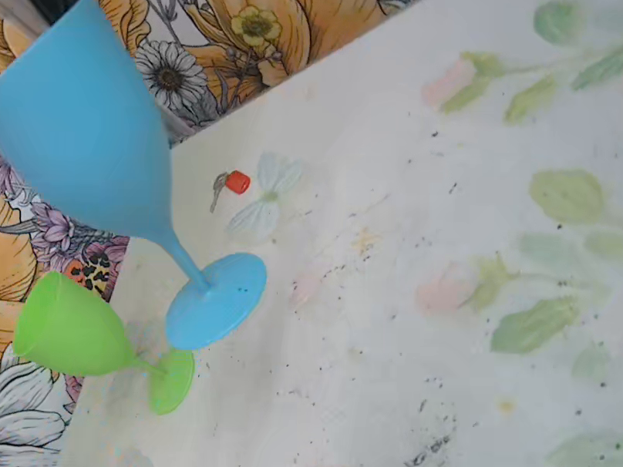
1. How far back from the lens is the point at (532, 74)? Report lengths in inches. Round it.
It's about 18in away.
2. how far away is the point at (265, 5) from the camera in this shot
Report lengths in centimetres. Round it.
I'd say 71cm.
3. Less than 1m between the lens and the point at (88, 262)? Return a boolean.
true
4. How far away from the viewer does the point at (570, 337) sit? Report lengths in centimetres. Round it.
Somewhere near 33cm.
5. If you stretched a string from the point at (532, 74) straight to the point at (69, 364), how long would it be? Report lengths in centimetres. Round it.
Looks like 43cm.
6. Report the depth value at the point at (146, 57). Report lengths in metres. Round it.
Its depth is about 0.79m.
